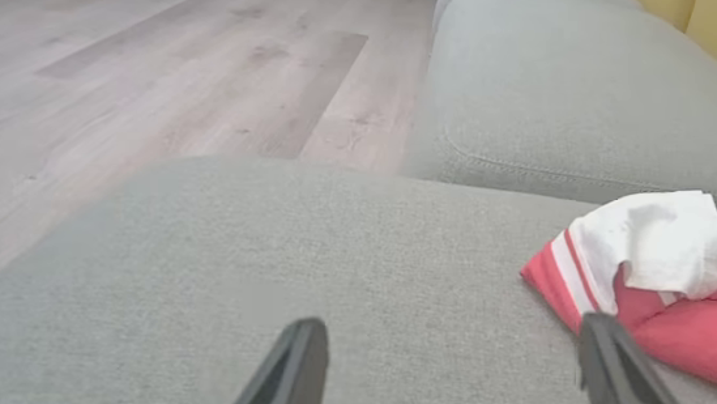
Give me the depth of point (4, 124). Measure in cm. Its depth is about 145.0 centimeters.
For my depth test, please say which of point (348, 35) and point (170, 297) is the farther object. Point (348, 35) is further.
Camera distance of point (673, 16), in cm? The depth is 162.9 centimeters.
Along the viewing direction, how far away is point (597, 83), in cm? 83.5 centimeters or so.
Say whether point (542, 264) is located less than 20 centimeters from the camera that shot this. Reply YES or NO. NO
